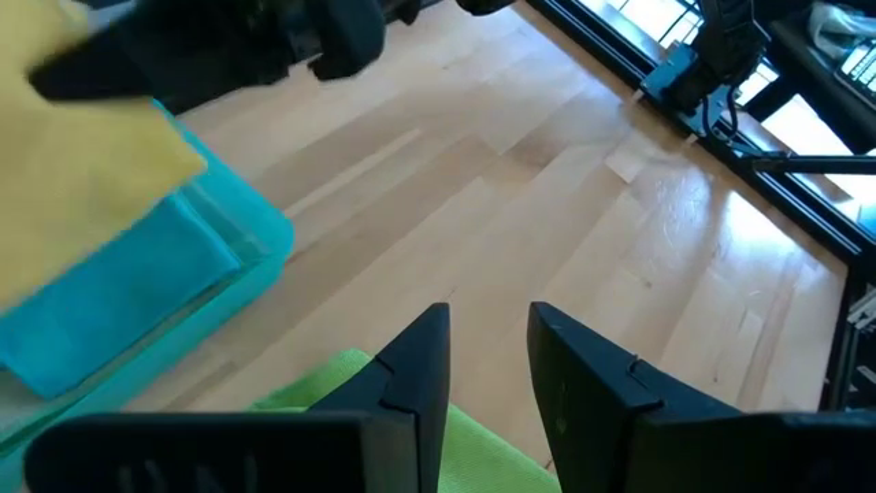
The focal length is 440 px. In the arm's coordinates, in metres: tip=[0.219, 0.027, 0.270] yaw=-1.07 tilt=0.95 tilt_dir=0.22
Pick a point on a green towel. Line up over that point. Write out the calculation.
Green towel: pixel (485, 466)
Where the gripper would land: (326, 456)
Error right in the picture ≈ 0.124 m
Error up in the picture ≈ -0.004 m
Picture right, in the arm's axes = (cos(yaw), sin(yaw)) = (cos(-1.07), sin(-1.07)) = (0.480, -0.877)
Picture up, in the arm's axes = (-sin(yaw), cos(yaw)) = (0.877, 0.480)
Move = error right × picture right + error up × picture up = 0.124 × (0.480, -0.877) + (-0.004) × (0.877, 0.480) = (0.056, -0.111) m
Goal = tip + move = (0.219, 0.027) + (0.056, -0.111) = (0.275, -0.084) m
Length of the move = √(0.056² + (-0.111)²) = 0.124 m
Lined up before the move (within 0.02 m)? 0.124 ≥ 0.02, so no
